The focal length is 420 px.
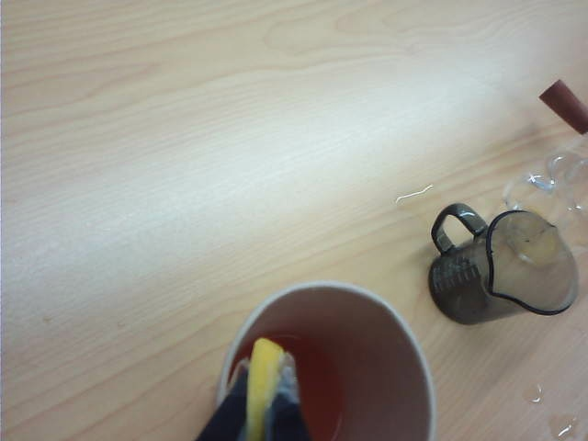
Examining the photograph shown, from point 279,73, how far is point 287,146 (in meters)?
0.06

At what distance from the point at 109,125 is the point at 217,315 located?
12.7 cm

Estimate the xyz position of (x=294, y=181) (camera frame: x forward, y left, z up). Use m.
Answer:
(0.269, 0.005, 0.026)

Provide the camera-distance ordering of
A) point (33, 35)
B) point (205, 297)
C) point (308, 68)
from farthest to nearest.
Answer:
point (308, 68)
point (33, 35)
point (205, 297)

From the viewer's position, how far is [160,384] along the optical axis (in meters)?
0.20

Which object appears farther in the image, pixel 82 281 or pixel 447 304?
pixel 447 304

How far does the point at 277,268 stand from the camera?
24.3 cm

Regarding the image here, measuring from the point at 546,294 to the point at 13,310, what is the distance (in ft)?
0.89

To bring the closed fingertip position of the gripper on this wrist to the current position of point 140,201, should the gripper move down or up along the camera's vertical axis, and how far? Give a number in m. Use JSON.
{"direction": "up", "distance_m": 0.049}

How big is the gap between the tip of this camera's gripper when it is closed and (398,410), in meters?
0.09

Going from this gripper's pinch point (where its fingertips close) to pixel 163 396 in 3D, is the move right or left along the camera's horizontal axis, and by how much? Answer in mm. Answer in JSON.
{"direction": "left", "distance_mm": 57}

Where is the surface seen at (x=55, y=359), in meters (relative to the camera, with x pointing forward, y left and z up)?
(0.192, 0.113, -0.063)

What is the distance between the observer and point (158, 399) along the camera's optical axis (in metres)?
0.20

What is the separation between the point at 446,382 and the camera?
9.82 inches

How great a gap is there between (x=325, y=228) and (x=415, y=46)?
0.20m

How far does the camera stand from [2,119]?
22.5 centimetres

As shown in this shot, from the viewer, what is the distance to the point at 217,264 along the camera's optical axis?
0.23m

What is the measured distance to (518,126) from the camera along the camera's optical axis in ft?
1.19

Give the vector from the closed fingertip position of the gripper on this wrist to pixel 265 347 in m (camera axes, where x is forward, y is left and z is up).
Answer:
(0.008, 0.000, 0.007)

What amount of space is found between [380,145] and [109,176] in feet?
0.60

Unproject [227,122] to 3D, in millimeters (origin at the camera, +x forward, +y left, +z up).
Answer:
(270, 48, 64)

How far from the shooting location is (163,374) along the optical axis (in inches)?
8.03

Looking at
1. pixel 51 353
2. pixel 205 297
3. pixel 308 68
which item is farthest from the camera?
pixel 308 68

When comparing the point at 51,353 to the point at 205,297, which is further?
the point at 205,297

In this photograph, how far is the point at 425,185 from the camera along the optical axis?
0.30 meters

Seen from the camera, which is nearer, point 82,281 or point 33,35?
point 82,281
